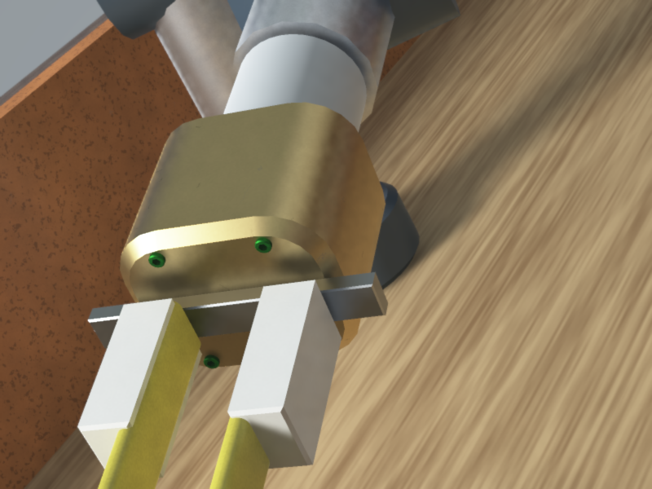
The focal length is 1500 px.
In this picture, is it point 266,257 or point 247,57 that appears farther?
point 247,57

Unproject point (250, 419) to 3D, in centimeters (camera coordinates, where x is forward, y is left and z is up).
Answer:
(39.6, 2.0, -4.6)

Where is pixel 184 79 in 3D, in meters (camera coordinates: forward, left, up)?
(0.746, 0.070, 0.082)

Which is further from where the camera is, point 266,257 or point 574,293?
point 574,293

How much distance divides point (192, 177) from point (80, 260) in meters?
0.373

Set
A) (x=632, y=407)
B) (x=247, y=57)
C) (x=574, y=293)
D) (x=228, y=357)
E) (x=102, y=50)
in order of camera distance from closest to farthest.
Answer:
(x=228, y=357)
(x=247, y=57)
(x=632, y=407)
(x=574, y=293)
(x=102, y=50)

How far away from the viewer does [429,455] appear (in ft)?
1.995

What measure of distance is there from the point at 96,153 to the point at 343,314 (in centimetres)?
42.9

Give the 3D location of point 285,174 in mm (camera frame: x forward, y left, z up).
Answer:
(441, 12, 21)

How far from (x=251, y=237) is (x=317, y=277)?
0.023 m

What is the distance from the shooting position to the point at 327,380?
42.5cm

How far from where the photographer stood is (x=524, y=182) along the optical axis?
0.800 metres

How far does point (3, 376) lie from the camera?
760mm

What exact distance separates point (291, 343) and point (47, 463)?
1.299ft

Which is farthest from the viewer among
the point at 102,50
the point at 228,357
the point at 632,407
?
the point at 102,50

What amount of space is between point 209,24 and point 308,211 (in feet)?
1.010

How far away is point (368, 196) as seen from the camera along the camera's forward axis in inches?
18.51

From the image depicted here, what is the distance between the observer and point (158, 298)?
453mm

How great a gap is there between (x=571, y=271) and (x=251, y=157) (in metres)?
0.275

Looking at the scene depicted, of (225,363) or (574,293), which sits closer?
(225,363)

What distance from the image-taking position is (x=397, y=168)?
0.906 meters

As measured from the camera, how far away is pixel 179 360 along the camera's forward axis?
1.438 feet

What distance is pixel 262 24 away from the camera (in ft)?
1.701
